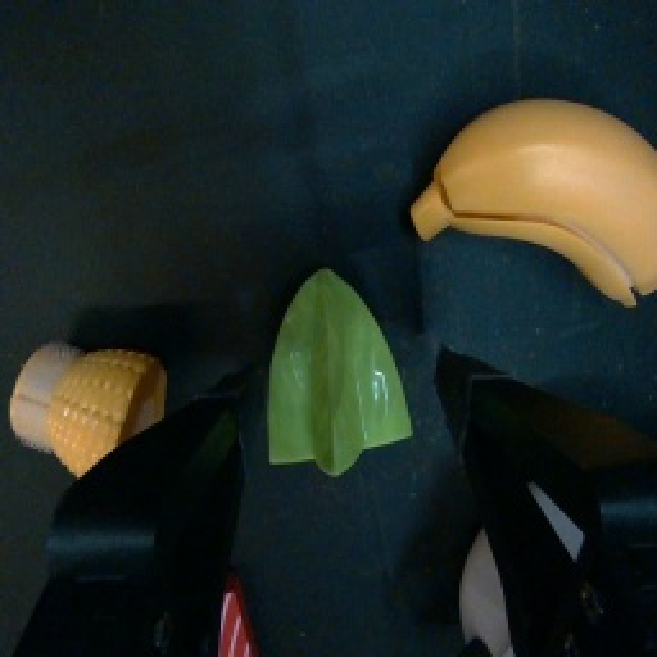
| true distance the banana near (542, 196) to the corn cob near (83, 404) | 0.157 m |
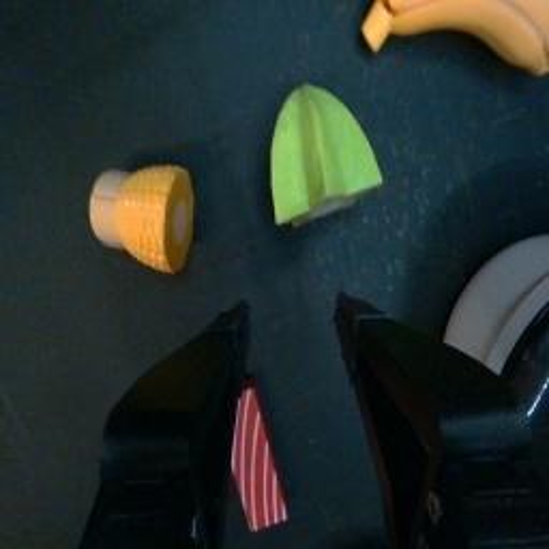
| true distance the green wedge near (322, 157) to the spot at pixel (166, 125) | 0.086 m |
